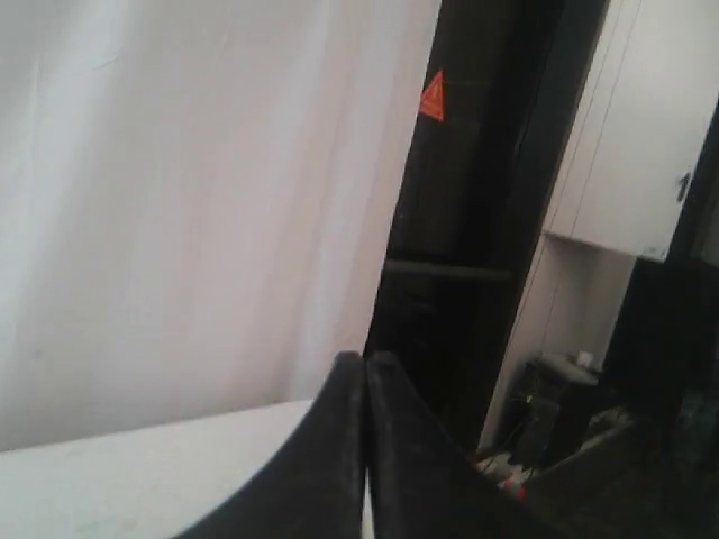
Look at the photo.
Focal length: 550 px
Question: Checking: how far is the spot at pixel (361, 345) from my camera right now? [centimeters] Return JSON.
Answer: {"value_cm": 111}

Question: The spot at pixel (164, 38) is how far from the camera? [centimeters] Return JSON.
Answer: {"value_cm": 72}

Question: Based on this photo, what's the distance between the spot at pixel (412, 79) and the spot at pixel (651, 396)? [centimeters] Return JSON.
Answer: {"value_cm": 153}

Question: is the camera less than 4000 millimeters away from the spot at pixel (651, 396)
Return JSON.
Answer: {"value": true}

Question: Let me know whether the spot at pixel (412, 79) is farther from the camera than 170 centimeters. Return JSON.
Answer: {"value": false}

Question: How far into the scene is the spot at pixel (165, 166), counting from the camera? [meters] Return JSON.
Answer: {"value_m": 0.77}

